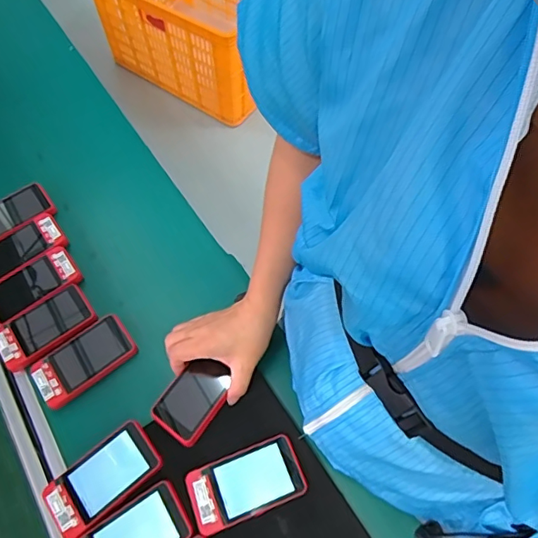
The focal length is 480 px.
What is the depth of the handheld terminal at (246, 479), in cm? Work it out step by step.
Edge pixels: (191, 508), (299, 462)
Actual span ≈ 12.5 cm
Span in the image = √((299 − 191)² + (508 − 462)²) = 117 px
Distance from the camera = focal length × actual span / span in the image = 480 × 12.5 / 117 = 51.3 cm
